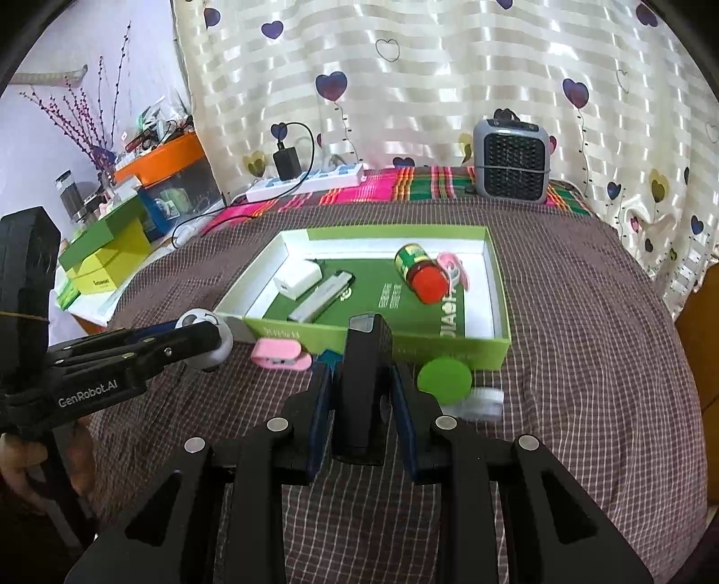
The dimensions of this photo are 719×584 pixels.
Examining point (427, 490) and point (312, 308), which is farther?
point (312, 308)

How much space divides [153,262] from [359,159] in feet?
1.520

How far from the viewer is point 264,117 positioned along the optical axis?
50.8cm

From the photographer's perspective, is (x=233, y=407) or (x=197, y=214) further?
(x=197, y=214)

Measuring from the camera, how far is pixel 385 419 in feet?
0.356

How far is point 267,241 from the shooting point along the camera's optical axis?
0.384 meters

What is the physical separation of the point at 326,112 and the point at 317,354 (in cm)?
50.3

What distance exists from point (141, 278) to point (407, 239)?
434 millimetres

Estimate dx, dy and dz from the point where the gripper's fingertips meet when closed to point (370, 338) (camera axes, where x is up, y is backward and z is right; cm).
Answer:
(2.0, 1.3, 0.4)

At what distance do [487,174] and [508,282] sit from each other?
0.627ft

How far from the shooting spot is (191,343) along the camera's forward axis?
140mm

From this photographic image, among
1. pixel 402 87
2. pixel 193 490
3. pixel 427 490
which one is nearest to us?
pixel 193 490

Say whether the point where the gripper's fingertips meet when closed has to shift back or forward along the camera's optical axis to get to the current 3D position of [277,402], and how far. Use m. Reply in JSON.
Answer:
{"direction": "forward", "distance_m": 0.064}

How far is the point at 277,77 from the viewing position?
434 mm

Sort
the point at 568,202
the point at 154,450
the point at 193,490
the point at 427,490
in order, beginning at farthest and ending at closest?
the point at 568,202 > the point at 154,450 > the point at 427,490 > the point at 193,490

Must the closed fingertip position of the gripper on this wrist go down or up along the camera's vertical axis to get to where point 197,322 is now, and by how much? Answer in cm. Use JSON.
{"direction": "up", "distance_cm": 2.2}

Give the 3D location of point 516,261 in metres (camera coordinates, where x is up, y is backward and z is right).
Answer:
(0.043, -0.263, 0.172)

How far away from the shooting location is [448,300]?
0.773 feet

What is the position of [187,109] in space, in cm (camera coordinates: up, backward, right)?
(51.1, -49.6, -45.5)

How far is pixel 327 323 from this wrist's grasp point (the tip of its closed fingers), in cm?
11.7

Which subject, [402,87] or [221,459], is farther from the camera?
[402,87]

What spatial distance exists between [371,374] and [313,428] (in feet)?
0.118

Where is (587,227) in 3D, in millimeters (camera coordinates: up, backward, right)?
(110, -293, 342)

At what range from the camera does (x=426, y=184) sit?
0.454 meters

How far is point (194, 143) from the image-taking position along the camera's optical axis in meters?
0.477

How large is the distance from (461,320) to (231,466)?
0.200 m

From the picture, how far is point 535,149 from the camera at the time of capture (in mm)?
281
